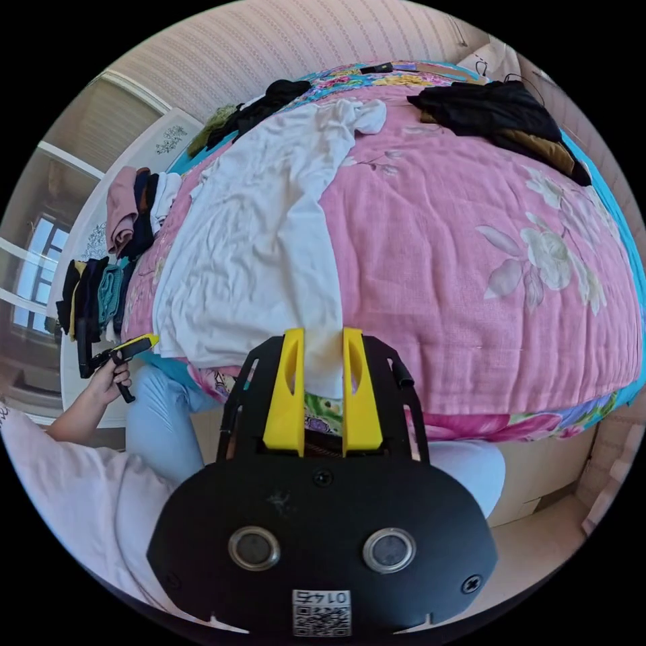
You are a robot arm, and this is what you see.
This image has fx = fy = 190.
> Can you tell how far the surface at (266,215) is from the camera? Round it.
The surface at (266,215) sits about 22cm away.
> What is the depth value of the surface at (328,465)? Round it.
Estimated at 5cm.
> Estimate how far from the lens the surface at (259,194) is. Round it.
Somewhere near 24cm.
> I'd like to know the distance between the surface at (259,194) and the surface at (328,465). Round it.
approx 33cm
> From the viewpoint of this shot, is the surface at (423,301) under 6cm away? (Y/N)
N.
